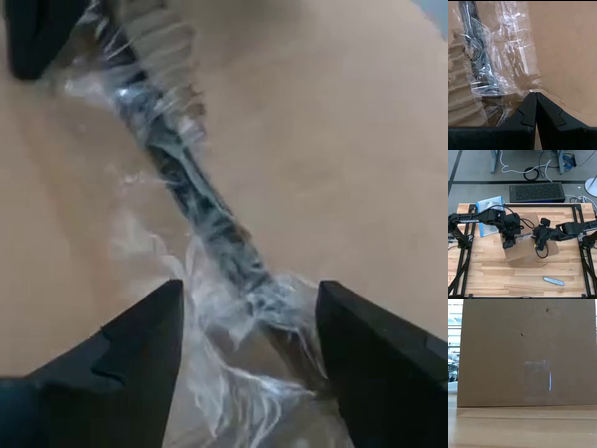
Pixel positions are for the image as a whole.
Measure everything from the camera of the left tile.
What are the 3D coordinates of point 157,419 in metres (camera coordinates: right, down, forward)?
(-0.013, 0.038, 0.077)

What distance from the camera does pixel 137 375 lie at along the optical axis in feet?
0.205

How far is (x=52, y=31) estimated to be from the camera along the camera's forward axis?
0.140 metres

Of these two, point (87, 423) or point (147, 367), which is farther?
point (147, 367)

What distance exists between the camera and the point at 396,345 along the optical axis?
7.0 cm

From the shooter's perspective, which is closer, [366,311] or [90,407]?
[90,407]

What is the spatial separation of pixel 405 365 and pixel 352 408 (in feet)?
0.081

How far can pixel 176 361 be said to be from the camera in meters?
0.093

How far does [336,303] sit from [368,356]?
16mm

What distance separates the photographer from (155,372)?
0.074 metres

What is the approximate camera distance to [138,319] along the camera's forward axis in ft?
0.257

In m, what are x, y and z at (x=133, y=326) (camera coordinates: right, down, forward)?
(-0.017, 0.019, 0.075)

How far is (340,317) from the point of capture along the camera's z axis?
89mm

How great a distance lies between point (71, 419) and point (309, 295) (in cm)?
11.7

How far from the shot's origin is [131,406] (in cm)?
6.0

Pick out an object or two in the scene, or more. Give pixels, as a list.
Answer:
- crumpled clear tape [209,249]
